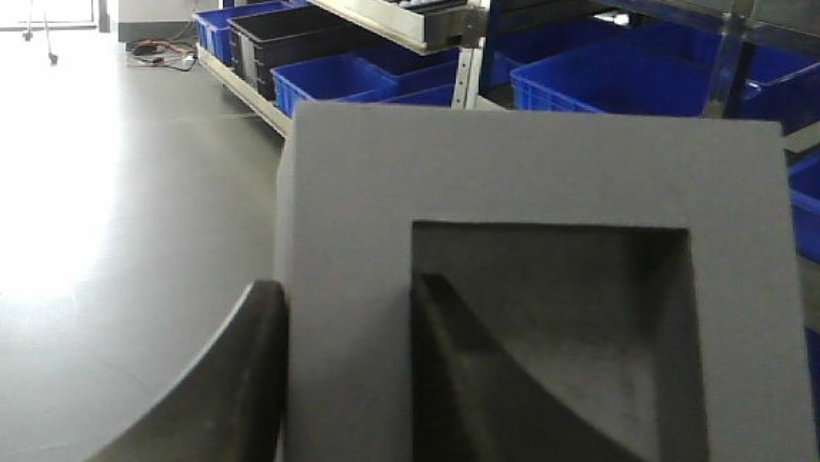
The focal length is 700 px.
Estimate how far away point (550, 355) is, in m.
0.132
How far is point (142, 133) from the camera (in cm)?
291.5
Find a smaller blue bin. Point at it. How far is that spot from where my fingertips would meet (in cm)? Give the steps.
Where the fingertips would meet: pixel (348, 326), depth ≈ 12.0 cm
Smaller blue bin: pixel (342, 77), depth ≈ 270.2 cm
Ahead = object depth - fingertip depth = 270.2 - 12.0 = 258.2 cm
Right of the fingertips ≈ -2.0 cm
Down from the fingertips ≈ -30.9 cm
Straight-line distance = √(ahead² + right² + down²) = √(258.2² + (-2.0)² + (-30.9)²) = 260.1 cm
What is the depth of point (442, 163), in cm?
12.1
